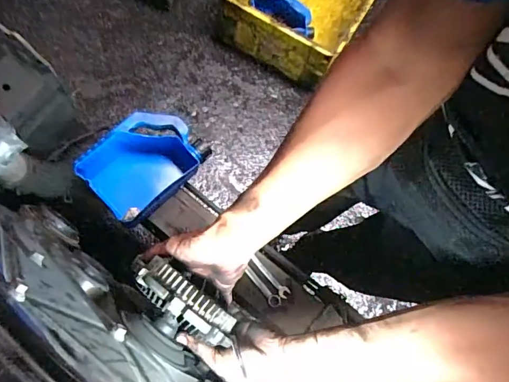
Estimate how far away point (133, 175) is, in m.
0.769
